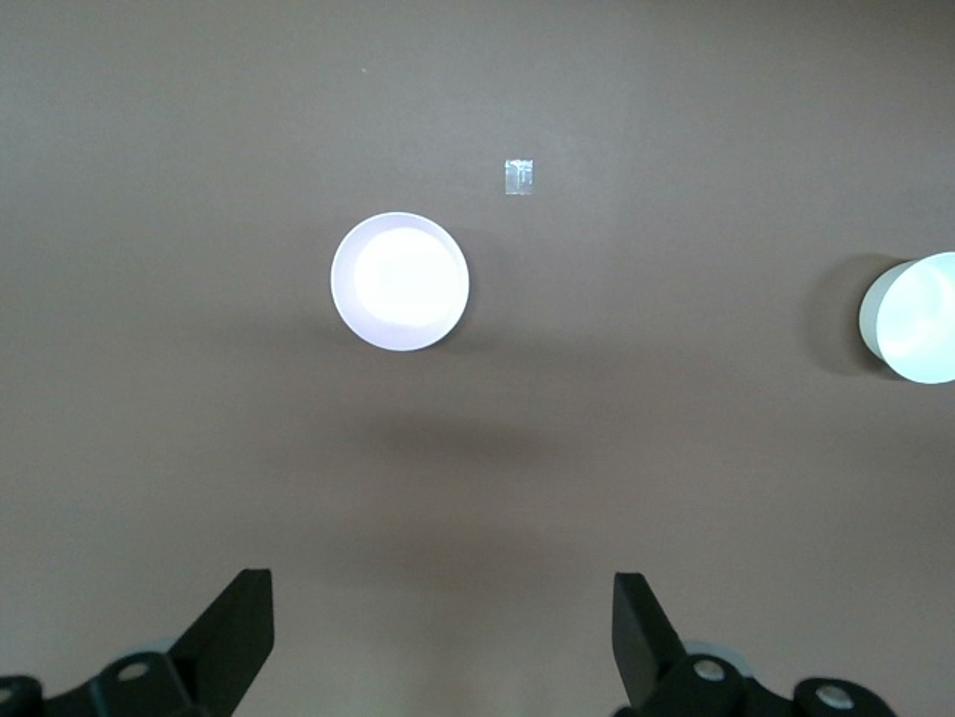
- Before I do anything, I need to know how wide the pink bowl at column 400, row 280 is.
- 4.9 inches
- what's the real distance the pink bowl at column 400, row 280 to the white bowl at column 912, row 318
- 18.6 inches
- How much distance separates the camera from the white bowl at column 912, row 318?
- 20.7 inches
